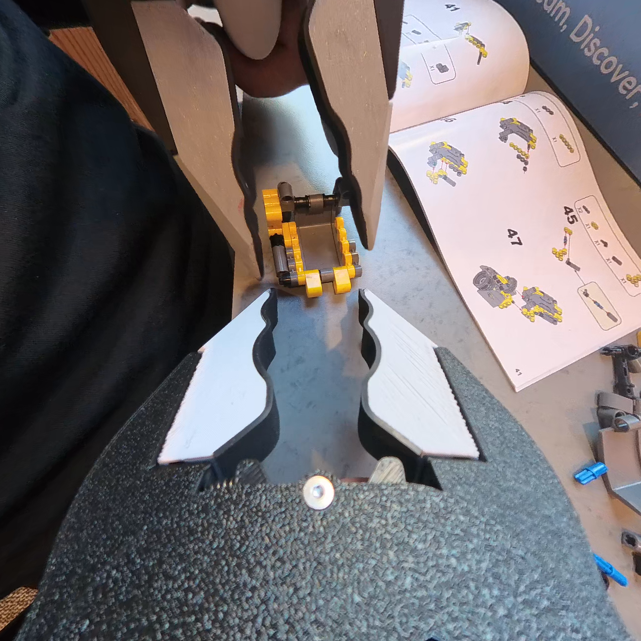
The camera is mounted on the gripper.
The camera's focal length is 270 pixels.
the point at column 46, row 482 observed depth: 11.4cm.
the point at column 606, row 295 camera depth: 16.9cm.
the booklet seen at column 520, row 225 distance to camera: 17.2cm.
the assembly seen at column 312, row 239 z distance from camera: 16.3cm.
